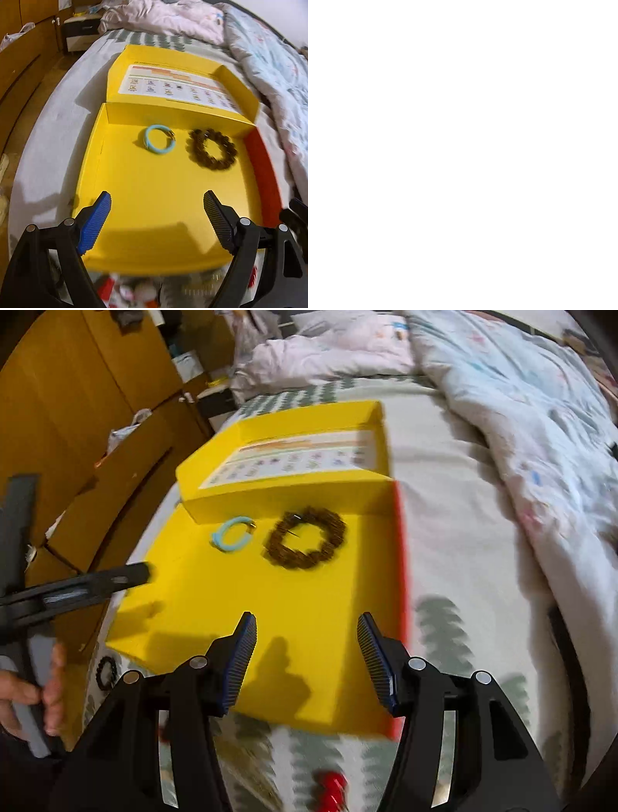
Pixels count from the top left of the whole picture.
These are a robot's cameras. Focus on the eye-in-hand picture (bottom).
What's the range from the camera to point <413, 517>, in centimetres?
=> 27.6 cm
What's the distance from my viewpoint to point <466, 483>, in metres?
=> 0.281 m
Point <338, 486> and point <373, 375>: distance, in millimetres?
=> 655 mm
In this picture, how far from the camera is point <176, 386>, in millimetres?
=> 1060 mm
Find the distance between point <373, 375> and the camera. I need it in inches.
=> 24.0 in
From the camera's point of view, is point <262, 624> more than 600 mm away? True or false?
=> False
